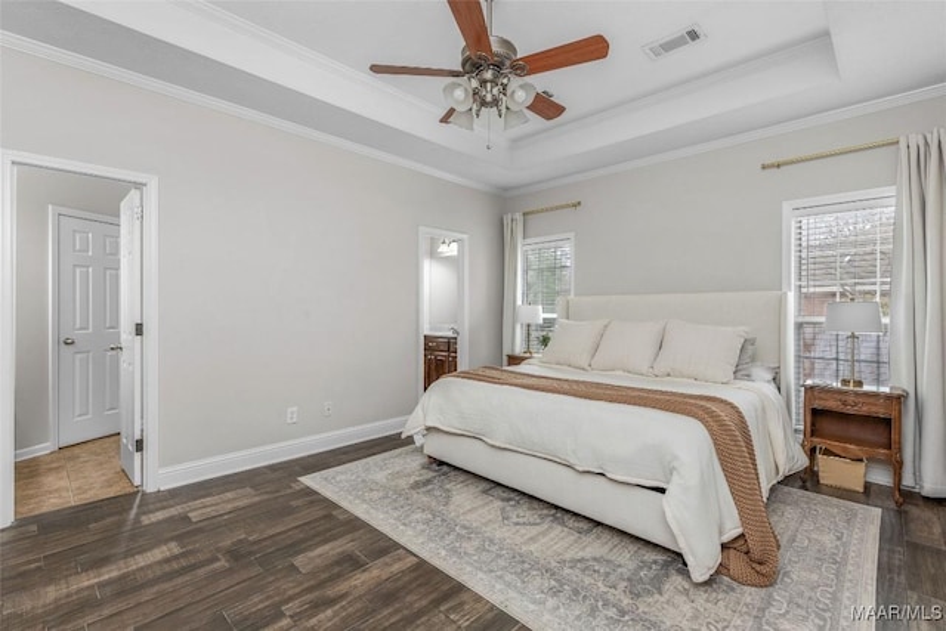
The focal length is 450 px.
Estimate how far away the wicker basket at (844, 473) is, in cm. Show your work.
Edge pixels: (816, 464), (866, 478)
True size ≈ 34.7 cm
Size in pixels = √((866 − 816)² + (478 − 464)²) = 52 px
Distance = focal length × true size / size in pixels = 450 × 34.7 / 52 = 300.3 cm
